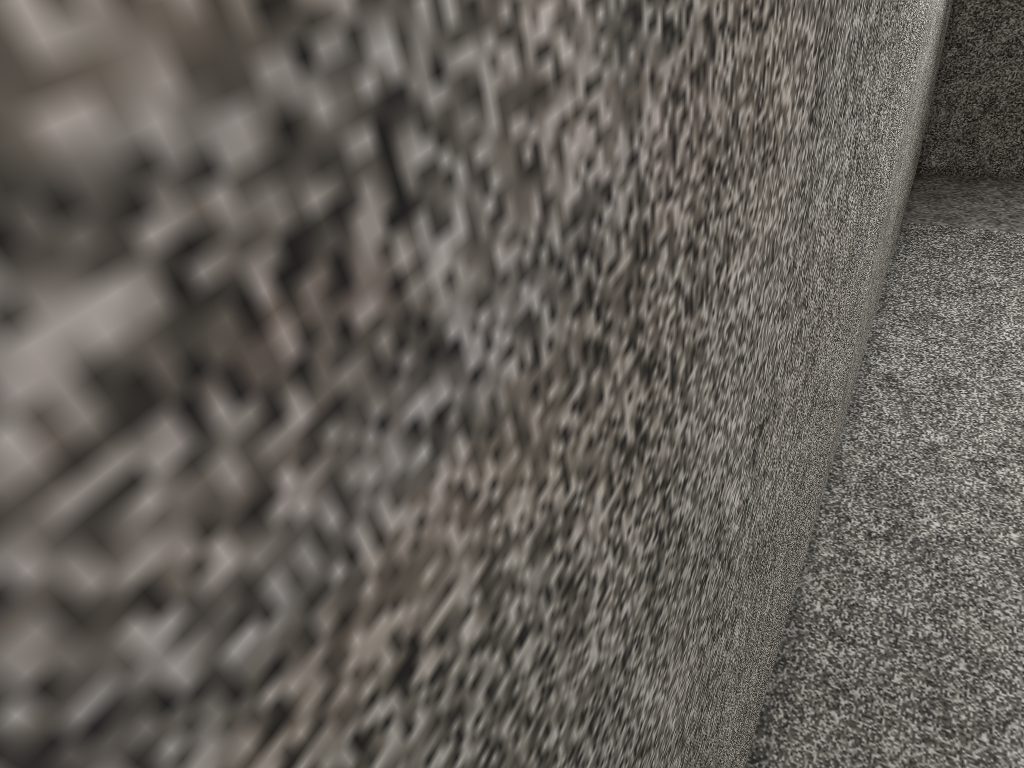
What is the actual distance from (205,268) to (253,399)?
0.079 ft

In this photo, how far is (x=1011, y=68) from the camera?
281.9 centimetres

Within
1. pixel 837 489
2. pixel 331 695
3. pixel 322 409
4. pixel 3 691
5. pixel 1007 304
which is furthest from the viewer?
pixel 1007 304

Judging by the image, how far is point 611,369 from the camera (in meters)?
0.26

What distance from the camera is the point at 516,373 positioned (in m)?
0.19

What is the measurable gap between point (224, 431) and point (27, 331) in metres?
0.03

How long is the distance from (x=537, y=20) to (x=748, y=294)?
1.069ft

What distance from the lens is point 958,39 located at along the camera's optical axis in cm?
284.7

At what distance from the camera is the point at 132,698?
0.350 feet

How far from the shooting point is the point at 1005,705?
1.41 metres

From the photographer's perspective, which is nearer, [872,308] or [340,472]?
[340,472]

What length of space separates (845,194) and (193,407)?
89.4 centimetres

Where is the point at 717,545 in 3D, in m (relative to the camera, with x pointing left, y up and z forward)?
(-0.170, -0.133, 0.551)

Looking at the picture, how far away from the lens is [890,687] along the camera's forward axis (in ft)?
4.82

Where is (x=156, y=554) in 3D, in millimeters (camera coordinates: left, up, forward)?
(56, -27, 105)

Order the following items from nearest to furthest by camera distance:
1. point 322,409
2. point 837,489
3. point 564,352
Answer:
point 322,409
point 564,352
point 837,489

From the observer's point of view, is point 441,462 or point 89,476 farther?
point 441,462

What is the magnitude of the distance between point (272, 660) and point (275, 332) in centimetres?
6.6

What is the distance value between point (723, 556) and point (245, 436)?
1.795 ft

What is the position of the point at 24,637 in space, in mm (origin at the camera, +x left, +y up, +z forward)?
(66, -34, 90)

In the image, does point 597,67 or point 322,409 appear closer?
point 322,409

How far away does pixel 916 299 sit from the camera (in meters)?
2.50

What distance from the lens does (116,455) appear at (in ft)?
0.32
